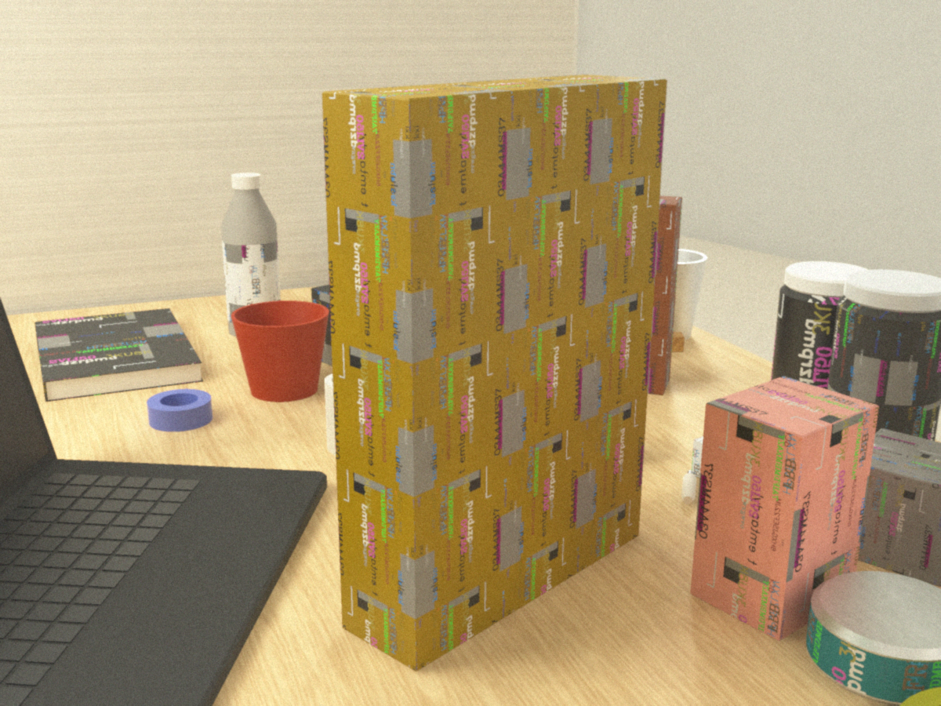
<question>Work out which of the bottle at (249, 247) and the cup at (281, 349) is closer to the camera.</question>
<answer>cup</answer>
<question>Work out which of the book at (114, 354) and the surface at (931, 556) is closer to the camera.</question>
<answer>surface at (931, 556)</answer>
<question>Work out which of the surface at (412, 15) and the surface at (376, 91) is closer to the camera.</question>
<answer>surface at (376, 91)</answer>
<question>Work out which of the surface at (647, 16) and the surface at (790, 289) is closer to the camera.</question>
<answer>surface at (790, 289)</answer>
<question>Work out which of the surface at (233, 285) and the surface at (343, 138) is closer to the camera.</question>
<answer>surface at (343, 138)</answer>
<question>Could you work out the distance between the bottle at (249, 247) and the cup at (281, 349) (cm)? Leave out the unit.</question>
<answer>21.8</answer>
